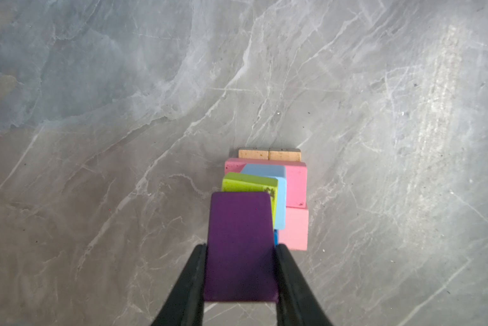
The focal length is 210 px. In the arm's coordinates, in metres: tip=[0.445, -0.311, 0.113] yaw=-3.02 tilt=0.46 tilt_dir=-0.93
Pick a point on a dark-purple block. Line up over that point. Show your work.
Dark-purple block: at (240, 279)
Where the gripper would land: (239, 259)
Offset right in the picture: about 0.003 m
Offset up in the picture: about -0.001 m
Picture right, in the arm's axes = (cos(yaw), sin(yaw)) = (cos(-3.02), sin(-3.02)) = (-0.993, -0.121)
Picture up, in the arm's axes = (-sin(yaw), cos(yaw)) = (0.121, -0.993)
Move = offset right * picture right + offset up * picture up = 0.003 * (-0.993, -0.121) + (-0.001) * (0.121, -0.993) = (-0.003, 0.001) m
Target = tip + move = (0.445, -0.311) + (-0.003, 0.001) = (0.442, -0.310) m
Length of the move = sqrt((-0.003)^2 + 0.001^2) = 0.003 m
Lined up before moving (within 0.02 m)? 0.003 < 0.02, so yes
